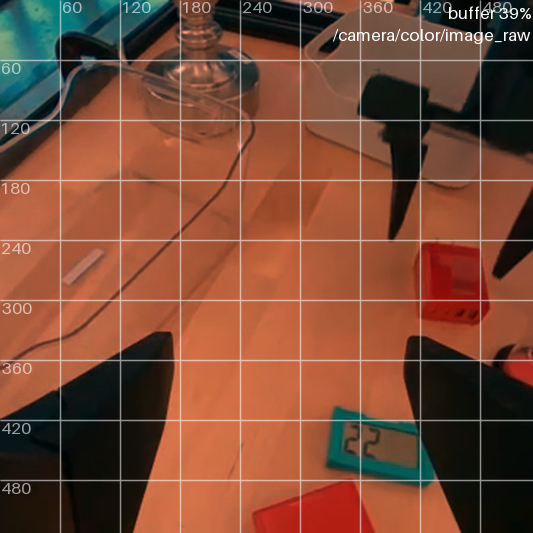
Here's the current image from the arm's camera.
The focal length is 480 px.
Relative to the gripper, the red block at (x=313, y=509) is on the right.
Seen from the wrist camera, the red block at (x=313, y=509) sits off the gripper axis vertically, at 16.2 cm down.
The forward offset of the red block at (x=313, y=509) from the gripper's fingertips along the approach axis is 11.0 cm.
